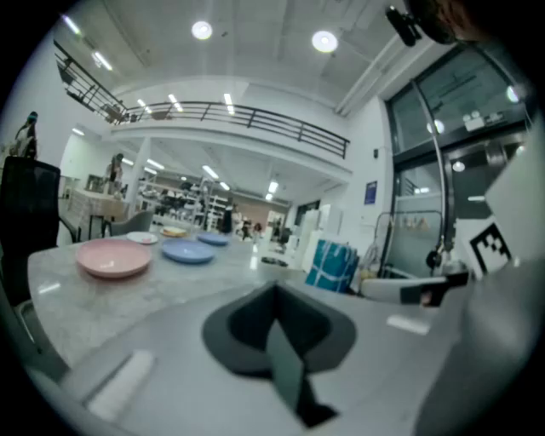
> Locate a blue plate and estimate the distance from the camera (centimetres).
(187,251), 53 cm
